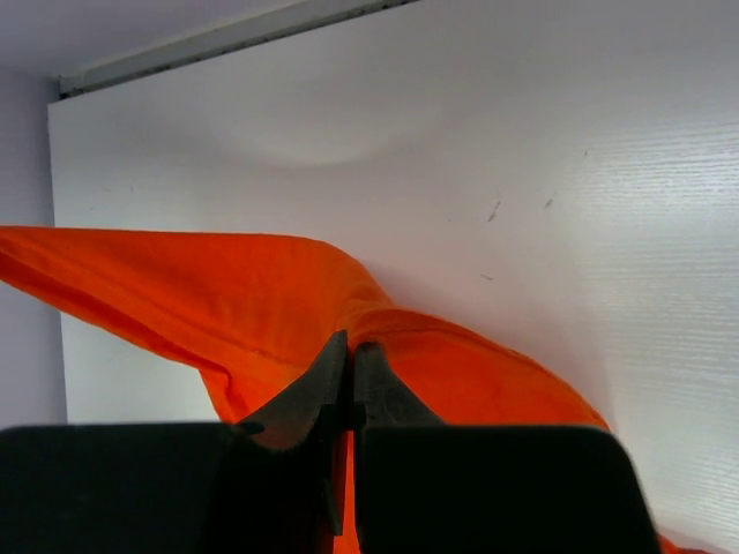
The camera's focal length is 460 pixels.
Which is closer to where the photo was taken from, the spot at pixel (545, 216) or the spot at pixel (170, 81)? Use a full sentence.
=> Looking at the spot at pixel (545, 216) and the spot at pixel (170, 81), the camera sits closer to the spot at pixel (545, 216).
Work out how far the spot at pixel (310, 58) is from the camera's viewpoint. (in cm) Use a full sentence.
=> Looking through the camera, the spot at pixel (310, 58) is about 45.6 cm away.
What's the depth of the spot at pixel (647, 68) in this frame? (in cm) Use a full sentence.
=> The camera is separated from the spot at pixel (647, 68) by 32.6 cm.
Please report the distance between the lens and the spot at pixel (288, 34). (in cm) Use a full sentence.
=> The camera is separated from the spot at pixel (288, 34) by 47.9 cm.
Can you tell how far the spot at pixel (441, 206) is from the camera? (in cm) Use a full sentence.
=> Along the camera's viewing axis, the spot at pixel (441, 206) is 40.2 cm out.
Camera-to-spot at pixel (348, 89) range? (in cm) Use a full sentence.
=> The spot at pixel (348, 89) appears at a camera distance of 43.8 cm.
